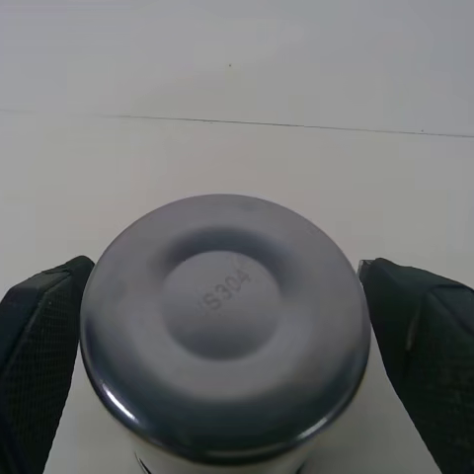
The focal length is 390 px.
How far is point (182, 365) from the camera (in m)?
0.06
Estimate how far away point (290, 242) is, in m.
0.07
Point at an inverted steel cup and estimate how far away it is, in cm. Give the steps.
Position in the image: (224, 326)
Edge pixels: (81, 334), (369, 334)
Size in the image = 369 - 81 = 288 px
Physical size ≈ 5.2 cm
Depth = focal length × physical size / size in the image = 390 × 5.2 / 288 = 7.0 cm
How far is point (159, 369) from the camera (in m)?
0.06
